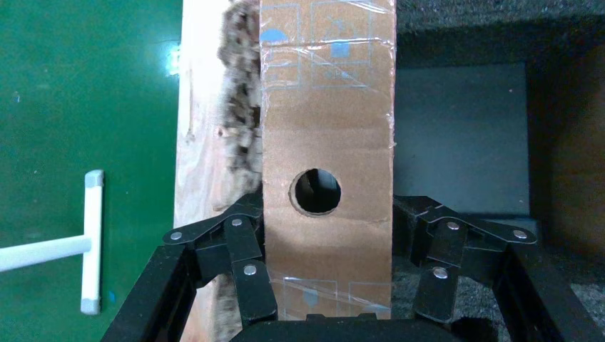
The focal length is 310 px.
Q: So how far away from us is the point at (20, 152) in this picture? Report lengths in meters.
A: 0.433 meters
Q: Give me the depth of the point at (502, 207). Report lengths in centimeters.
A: 31.8 centimeters
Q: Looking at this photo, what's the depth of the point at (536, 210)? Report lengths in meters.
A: 0.311 meters
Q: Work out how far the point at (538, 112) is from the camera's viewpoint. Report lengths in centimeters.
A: 30.4 centimeters
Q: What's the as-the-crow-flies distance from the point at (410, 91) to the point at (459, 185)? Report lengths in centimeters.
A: 11.2 centimeters
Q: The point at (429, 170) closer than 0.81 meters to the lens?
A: yep
